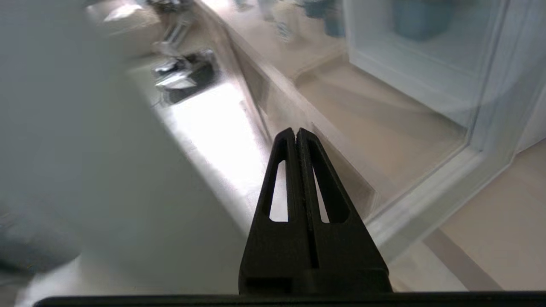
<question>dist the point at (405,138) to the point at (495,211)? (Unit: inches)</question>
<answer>about 6.6 in</answer>
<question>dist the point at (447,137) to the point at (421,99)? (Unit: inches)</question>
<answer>about 3.2 in</answer>
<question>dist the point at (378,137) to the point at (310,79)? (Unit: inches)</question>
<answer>about 9.6 in</answer>
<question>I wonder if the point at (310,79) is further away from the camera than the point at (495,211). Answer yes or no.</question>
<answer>yes</answer>
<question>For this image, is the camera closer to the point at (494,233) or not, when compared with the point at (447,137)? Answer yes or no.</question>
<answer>yes</answer>
